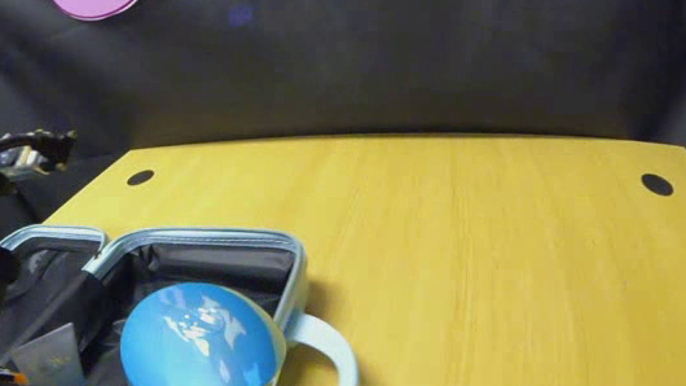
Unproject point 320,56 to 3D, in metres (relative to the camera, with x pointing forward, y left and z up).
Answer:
(0.653, 0.023, 0.252)

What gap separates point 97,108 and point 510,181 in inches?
30.81

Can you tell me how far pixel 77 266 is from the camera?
0.424 m

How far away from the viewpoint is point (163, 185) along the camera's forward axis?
2.200ft

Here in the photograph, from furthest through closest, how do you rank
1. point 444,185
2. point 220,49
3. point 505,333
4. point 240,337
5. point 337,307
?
point 220,49
point 444,185
point 337,307
point 505,333
point 240,337

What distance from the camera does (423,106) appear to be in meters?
0.685

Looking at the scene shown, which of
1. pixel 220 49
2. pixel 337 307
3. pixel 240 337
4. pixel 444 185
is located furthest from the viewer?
pixel 220 49

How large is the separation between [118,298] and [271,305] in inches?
6.80

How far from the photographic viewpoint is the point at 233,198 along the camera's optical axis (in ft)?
1.997

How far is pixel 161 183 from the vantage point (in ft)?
2.239

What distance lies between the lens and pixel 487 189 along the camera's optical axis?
0.561 meters

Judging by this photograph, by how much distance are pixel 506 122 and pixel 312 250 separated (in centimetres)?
43.5

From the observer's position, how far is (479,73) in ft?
2.079

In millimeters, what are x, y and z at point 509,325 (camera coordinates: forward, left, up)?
(362, -169, -132)

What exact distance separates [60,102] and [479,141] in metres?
0.846

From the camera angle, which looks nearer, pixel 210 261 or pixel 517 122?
pixel 210 261

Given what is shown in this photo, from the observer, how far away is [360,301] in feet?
1.345

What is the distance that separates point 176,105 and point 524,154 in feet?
2.056

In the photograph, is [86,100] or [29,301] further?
[86,100]

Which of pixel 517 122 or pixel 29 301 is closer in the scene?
pixel 29 301

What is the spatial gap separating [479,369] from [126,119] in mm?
791

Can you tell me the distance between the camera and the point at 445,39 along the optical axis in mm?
611

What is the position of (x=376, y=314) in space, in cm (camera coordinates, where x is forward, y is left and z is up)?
(39.4, -3.7, -13.1)
